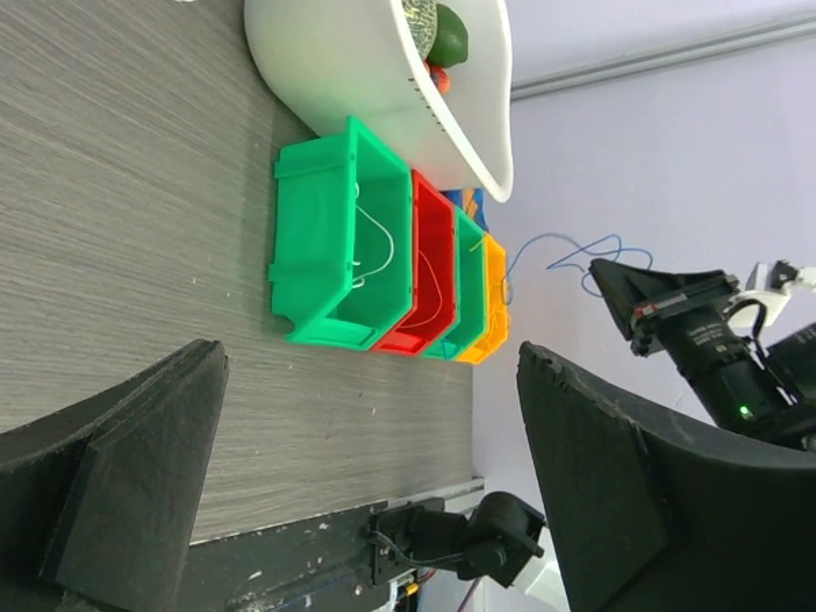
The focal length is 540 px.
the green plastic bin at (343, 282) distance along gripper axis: 17.6 cm
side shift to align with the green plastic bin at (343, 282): 2.4 cm to the left
